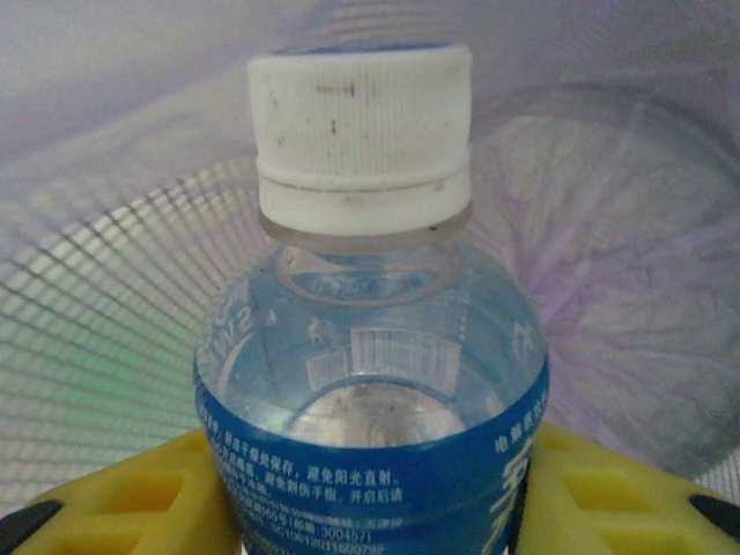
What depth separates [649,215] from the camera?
0.219 metres

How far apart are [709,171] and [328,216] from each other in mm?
230

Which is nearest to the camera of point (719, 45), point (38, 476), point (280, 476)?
point (280, 476)

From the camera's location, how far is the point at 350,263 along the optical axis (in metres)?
0.071

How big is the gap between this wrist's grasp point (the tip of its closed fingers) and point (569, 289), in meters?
0.175

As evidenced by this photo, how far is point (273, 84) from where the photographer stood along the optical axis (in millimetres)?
60

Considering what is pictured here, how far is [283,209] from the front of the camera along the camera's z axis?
0.219ft

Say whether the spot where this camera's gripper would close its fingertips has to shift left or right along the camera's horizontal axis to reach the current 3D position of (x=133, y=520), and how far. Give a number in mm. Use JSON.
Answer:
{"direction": "left", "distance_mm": 32}

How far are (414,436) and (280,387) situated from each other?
2.0 centimetres

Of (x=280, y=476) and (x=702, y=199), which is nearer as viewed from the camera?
(x=280, y=476)

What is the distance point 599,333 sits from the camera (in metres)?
0.233

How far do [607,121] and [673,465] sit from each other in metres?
0.182

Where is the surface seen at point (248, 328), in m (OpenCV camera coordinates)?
(-0.019, 0.008, 0.073)

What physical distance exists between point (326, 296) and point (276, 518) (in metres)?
0.033

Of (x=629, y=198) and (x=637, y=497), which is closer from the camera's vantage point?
(x=637, y=497)

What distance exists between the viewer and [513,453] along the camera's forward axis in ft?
0.212

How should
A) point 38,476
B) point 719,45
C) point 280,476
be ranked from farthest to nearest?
point 38,476
point 719,45
point 280,476

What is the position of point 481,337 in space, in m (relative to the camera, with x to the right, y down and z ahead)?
(0.018, 0.009, 0.070)

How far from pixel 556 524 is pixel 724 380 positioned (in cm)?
22.4

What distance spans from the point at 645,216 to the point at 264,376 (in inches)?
8.66

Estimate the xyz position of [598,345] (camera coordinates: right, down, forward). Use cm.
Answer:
(12.1, 3.4, 23.4)

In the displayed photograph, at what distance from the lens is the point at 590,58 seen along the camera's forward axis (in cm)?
21.0

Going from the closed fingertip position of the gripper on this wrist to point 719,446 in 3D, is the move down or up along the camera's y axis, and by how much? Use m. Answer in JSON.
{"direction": "down", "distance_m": 0.052}

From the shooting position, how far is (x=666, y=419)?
0.235 meters

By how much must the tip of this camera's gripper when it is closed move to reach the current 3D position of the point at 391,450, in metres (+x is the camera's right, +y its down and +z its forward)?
(0.002, -0.014, -0.036)

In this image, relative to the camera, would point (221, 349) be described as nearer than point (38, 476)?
Yes

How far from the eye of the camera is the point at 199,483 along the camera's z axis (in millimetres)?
70
